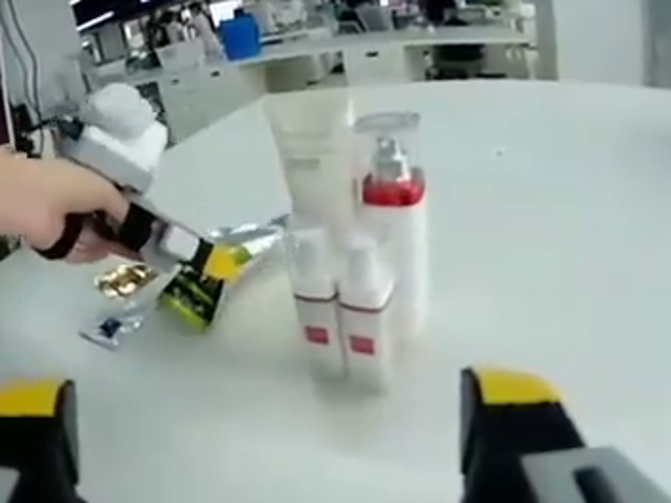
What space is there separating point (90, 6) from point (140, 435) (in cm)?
590.7

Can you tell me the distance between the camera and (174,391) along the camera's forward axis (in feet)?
0.914

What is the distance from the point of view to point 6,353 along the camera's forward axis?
311 mm

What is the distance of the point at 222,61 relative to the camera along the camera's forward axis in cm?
264.2

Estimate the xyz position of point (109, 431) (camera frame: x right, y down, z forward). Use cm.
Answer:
(-16.1, 14.3, 24.4)

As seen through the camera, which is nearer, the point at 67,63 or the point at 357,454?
the point at 357,454

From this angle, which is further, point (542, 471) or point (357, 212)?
point (357, 212)

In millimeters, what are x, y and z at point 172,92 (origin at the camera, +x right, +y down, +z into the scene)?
(-1236, -1220, 2710)

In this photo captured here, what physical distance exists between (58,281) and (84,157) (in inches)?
11.15

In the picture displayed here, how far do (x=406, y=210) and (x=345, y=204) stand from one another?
0.139 ft

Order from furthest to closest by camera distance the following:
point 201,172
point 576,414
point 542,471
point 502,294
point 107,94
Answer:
point 201,172, point 502,294, point 107,94, point 576,414, point 542,471

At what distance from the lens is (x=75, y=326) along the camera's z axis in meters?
0.350

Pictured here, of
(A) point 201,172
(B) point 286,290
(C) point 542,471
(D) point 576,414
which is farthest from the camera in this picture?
(A) point 201,172

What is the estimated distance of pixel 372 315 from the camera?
22.2cm

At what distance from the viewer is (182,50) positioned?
269.4cm

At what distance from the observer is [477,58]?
2.825 metres

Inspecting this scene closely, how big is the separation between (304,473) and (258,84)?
2973 mm

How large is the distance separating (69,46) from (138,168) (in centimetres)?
458.3

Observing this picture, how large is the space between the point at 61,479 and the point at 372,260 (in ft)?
0.582

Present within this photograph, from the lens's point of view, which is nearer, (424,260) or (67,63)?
(424,260)

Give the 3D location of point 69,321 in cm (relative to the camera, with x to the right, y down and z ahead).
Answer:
(-28.0, 8.4, 35.7)

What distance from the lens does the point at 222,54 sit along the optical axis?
116.25 inches

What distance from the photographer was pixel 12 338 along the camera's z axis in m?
0.333
